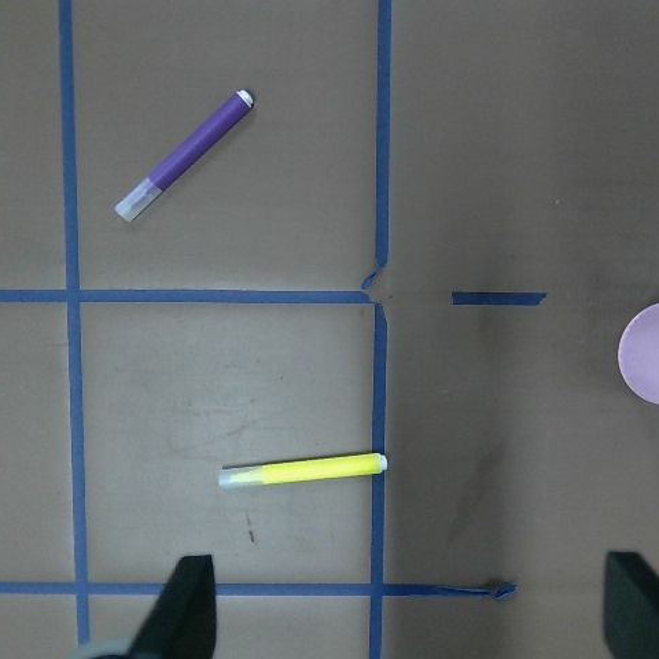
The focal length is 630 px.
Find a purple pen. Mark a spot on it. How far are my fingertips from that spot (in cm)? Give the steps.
Where the fingertips would meet: pixel (412, 560), depth ≈ 16.0 cm
Purple pen: pixel (239, 103), depth ≈ 47.4 cm
Ahead = object depth − fingertip depth = 47.4 − 16.0 = 31.4 cm
Right of the fingertips ≈ -10.6 cm
Down from the fingertips ≈ -22.7 cm
Distance = √(ahead² + right² + down²) = √(31.4² + (-10.6)² + (-22.7)²) = 40.2 cm
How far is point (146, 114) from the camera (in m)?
0.484
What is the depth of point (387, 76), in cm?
48.3
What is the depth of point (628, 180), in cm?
49.3
